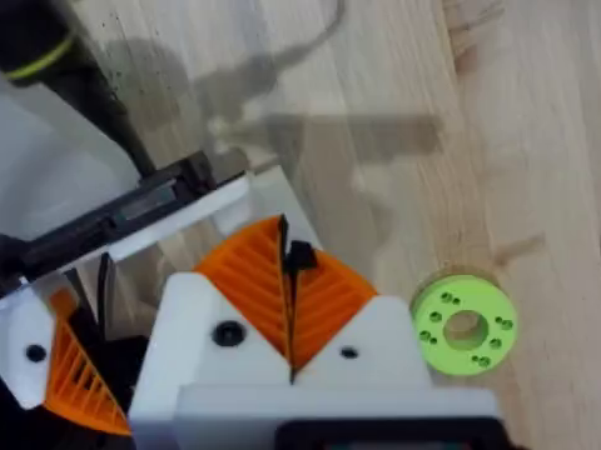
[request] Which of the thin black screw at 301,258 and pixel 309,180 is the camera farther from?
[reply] pixel 309,180
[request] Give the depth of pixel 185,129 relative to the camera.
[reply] ~37.8 cm
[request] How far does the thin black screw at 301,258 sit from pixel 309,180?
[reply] ~21.5 cm
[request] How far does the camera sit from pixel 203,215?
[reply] ~20.5 cm
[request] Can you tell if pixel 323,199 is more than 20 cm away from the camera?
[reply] yes
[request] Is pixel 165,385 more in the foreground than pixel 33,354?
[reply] yes
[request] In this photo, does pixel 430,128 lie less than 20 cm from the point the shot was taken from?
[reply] no
